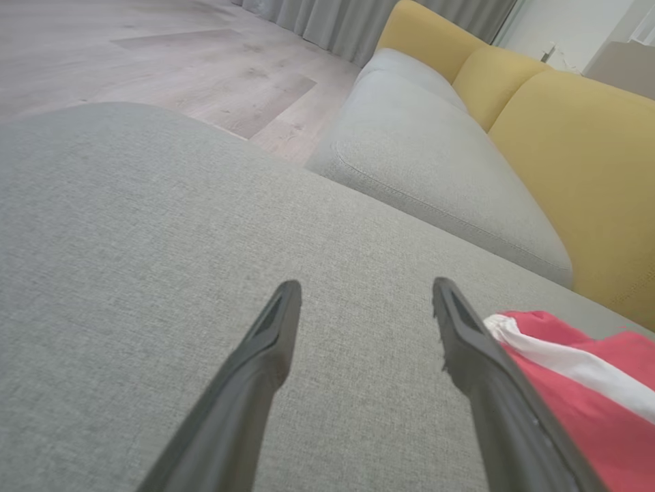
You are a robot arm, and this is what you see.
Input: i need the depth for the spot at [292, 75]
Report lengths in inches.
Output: 84.3
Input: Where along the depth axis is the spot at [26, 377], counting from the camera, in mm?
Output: 147
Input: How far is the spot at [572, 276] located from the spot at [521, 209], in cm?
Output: 16.9
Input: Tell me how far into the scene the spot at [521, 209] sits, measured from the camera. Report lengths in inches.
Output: 25.4
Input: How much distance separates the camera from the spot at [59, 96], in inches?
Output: 39.8
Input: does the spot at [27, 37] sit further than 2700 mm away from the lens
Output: No.
